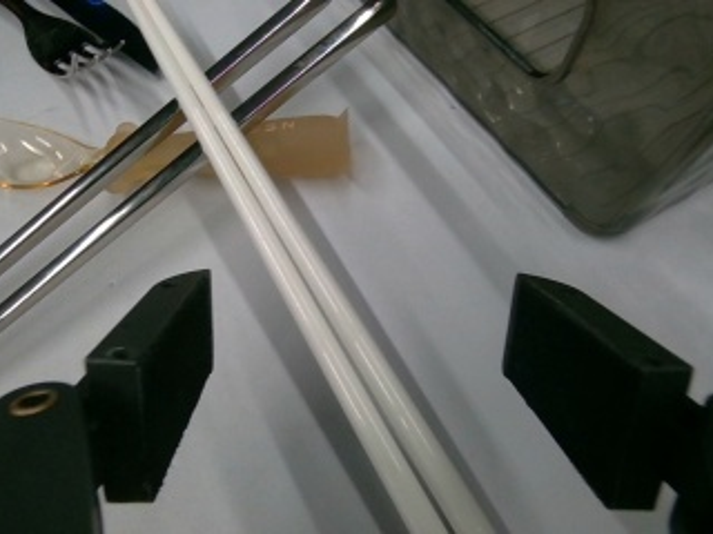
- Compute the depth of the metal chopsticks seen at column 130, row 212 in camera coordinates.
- Maybe 12.9 centimeters.
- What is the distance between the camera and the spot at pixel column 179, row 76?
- Maybe 13.8 centimeters.
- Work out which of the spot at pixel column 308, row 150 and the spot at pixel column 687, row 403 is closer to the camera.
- The spot at pixel column 687, row 403, it seems.
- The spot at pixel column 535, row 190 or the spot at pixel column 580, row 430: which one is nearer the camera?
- Should be the spot at pixel column 580, row 430.
